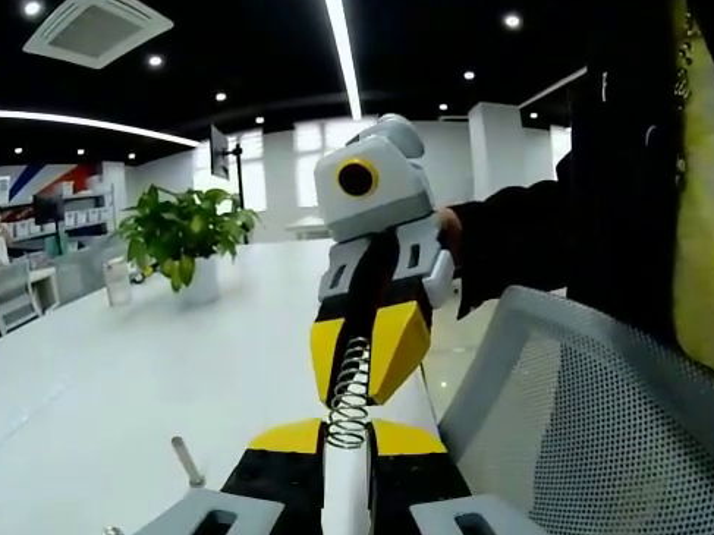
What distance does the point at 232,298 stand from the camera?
796 millimetres

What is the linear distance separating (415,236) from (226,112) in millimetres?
5719

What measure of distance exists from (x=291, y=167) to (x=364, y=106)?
71.05 inches

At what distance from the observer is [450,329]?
2.49m

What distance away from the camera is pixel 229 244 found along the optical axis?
764 millimetres

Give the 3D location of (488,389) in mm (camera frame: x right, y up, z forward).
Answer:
(128, -116, 263)

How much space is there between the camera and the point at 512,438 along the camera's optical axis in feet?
0.70

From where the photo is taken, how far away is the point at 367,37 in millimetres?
2856

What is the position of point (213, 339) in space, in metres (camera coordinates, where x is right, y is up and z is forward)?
(-0.275, -0.136, 0.537)

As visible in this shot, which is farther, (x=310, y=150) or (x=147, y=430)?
(x=310, y=150)

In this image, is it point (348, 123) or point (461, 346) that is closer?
point (461, 346)

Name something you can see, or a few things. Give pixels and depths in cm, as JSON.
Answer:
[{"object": "spring", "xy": [352, 381], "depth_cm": 12.7}]

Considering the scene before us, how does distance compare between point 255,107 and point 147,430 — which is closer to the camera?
point 147,430

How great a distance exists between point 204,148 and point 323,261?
228.60 inches

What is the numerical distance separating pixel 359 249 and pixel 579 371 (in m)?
0.19

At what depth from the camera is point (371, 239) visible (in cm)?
21.5

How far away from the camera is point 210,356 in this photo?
18.44 inches

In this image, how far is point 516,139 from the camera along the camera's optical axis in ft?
13.69
